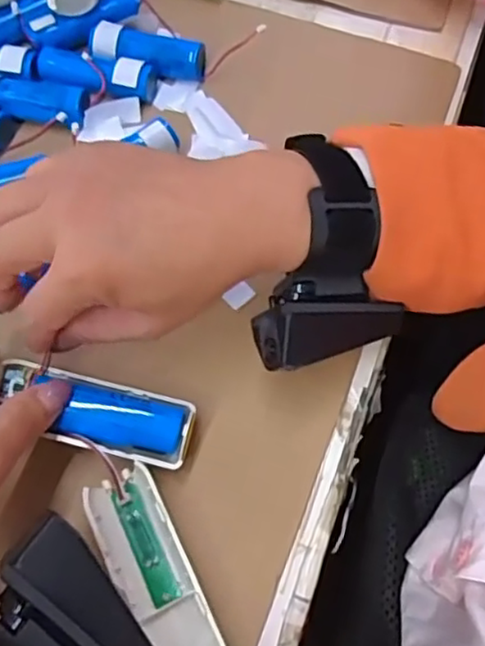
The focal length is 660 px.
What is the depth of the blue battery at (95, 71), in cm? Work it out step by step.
Edges: (35, 64), (156, 84)
Physical size: about 7.6 cm
Apparent size = sqrt((156 - 35)^2 + (84 - 64)^2) = 123 px
Depth = focal length * physical size / apparent size = 660 * 7.6 / 123 = 40.8 cm
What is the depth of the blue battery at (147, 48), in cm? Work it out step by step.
Edges: (89, 40), (206, 65)
Physical size: about 7.5 cm
Apparent size = sqrt((206 - 89)^2 + (65 - 40)^2) = 120 px
Depth = focal length * physical size / apparent size = 660 * 7.5 / 120 = 41.2 cm
